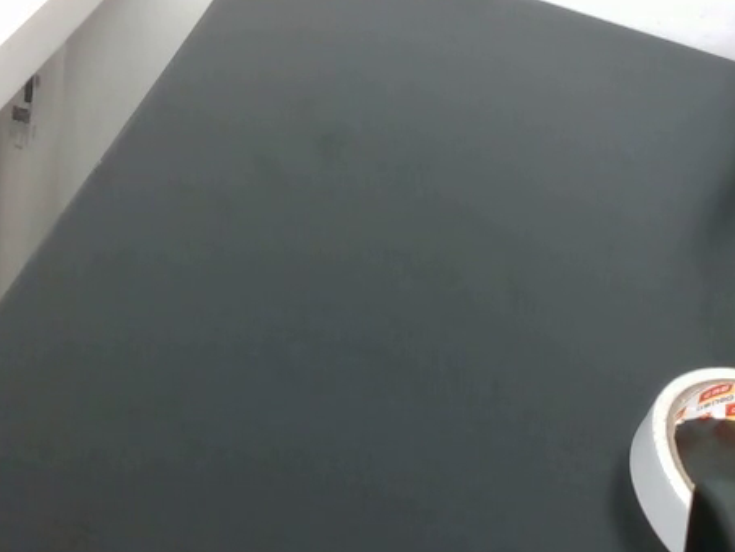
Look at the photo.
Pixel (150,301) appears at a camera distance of 14 inches.
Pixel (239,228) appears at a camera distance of 15 inches.
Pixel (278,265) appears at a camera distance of 15 inches.
